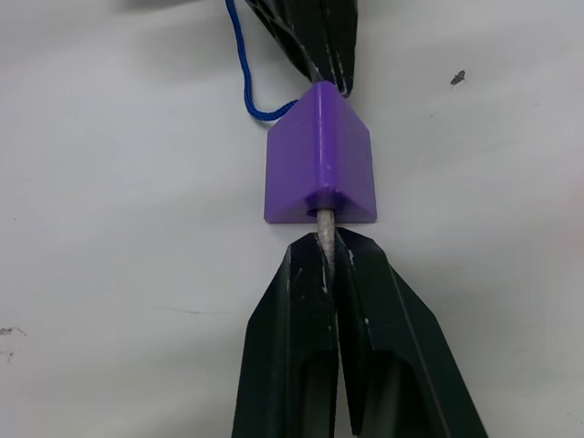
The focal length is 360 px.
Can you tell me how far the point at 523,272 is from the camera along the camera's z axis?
0.097 metres

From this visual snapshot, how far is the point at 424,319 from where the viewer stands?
66mm

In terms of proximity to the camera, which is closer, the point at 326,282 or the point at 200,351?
the point at 326,282

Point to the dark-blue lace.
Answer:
(246,87)

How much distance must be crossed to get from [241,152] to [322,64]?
0.038 m

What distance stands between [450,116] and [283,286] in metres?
0.084

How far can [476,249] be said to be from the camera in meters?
0.100

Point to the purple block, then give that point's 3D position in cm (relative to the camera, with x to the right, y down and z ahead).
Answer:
[320, 163], at (0.7, -1.3, 8.5)

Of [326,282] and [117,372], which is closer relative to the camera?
[326,282]

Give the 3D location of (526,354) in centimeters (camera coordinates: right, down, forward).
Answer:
(6.0, 3.5, 9.0)

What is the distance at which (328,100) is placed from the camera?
0.090 m

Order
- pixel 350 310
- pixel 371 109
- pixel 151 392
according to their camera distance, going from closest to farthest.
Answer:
1. pixel 350 310
2. pixel 151 392
3. pixel 371 109

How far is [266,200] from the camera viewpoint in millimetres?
103

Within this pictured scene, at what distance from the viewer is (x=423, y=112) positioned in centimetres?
11.7

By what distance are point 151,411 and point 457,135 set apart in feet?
0.387

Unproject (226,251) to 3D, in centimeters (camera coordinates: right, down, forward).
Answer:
(-1.9, 1.0, 10.2)

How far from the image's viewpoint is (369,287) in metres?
0.070

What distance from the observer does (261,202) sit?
0.107 metres

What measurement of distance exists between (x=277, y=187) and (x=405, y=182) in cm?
3.9
